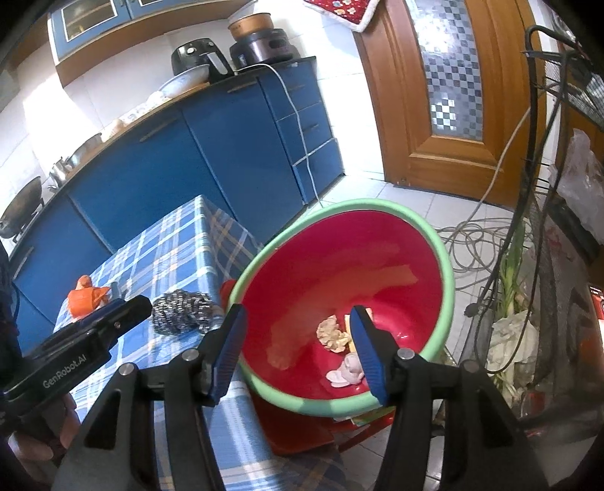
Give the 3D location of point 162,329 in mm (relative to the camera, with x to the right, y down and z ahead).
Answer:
(-129, 75, 181)

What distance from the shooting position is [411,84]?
2.361 ft

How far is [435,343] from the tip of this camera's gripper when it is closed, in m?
0.110

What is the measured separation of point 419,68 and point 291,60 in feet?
1.949

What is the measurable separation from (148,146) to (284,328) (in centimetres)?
69.5

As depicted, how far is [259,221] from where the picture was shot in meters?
1.052

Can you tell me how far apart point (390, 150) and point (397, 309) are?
36.99 inches

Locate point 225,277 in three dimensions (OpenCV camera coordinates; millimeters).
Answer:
(-150, 56, 449)

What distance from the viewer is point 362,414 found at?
31.8 centimetres

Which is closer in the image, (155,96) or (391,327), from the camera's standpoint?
(391,327)

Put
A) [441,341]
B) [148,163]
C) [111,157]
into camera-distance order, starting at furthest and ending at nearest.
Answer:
1. [148,163]
2. [111,157]
3. [441,341]

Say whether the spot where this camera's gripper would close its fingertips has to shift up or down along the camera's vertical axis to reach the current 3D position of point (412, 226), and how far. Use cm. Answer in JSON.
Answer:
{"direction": "up", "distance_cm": 6.1}

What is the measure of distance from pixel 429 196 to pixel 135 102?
1625 millimetres

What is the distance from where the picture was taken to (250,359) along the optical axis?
0.705ft

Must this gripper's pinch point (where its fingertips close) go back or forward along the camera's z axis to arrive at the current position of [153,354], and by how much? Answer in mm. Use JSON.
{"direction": "forward", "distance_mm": 63}

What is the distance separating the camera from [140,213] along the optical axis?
0.636 metres

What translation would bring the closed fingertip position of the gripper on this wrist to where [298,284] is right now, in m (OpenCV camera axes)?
(-0.002, 0.018, 0.232)

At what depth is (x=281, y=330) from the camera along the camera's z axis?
343 millimetres

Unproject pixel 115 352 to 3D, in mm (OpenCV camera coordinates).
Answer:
(-241, 134, 210)

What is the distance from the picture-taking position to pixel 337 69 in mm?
911

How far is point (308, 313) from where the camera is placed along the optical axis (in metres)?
0.404

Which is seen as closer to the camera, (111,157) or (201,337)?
(201,337)

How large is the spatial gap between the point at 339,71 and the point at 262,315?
1204 mm

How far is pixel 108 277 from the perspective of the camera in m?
0.362

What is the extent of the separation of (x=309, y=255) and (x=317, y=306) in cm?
11.9

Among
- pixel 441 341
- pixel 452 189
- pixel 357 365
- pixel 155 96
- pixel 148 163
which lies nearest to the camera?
pixel 441 341

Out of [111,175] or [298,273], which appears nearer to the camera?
[298,273]
